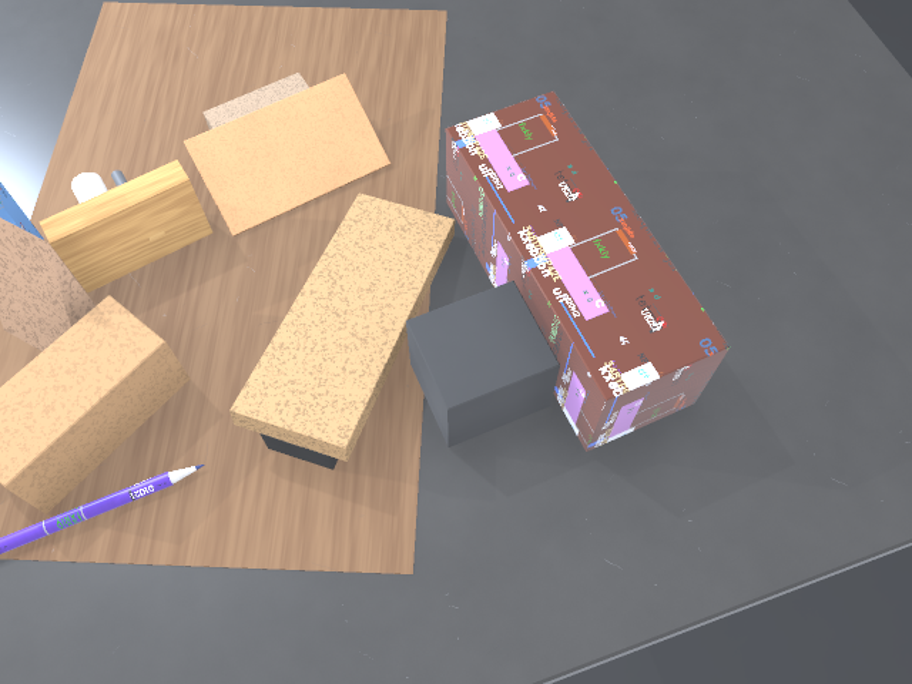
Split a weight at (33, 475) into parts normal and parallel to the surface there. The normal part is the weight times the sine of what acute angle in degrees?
0
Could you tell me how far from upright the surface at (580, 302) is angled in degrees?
90
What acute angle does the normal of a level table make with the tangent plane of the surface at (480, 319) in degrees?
90
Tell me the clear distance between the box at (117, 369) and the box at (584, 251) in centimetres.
21.8
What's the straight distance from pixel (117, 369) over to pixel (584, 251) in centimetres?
29.3
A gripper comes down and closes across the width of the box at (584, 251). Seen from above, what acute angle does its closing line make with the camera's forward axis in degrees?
66
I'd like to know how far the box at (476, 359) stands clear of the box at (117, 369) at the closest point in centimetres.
14.9
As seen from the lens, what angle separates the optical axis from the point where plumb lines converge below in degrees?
28
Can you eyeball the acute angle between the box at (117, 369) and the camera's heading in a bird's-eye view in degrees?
39
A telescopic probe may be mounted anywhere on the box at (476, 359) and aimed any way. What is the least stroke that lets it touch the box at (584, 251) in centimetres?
0.5
